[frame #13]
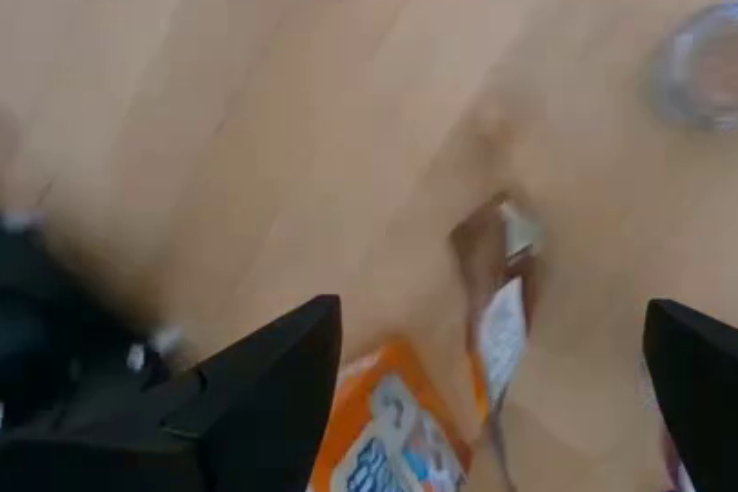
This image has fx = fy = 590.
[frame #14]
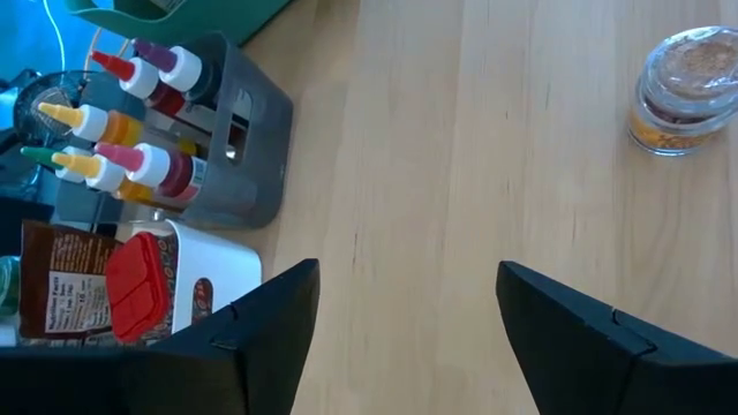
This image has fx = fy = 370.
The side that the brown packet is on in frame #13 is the right.
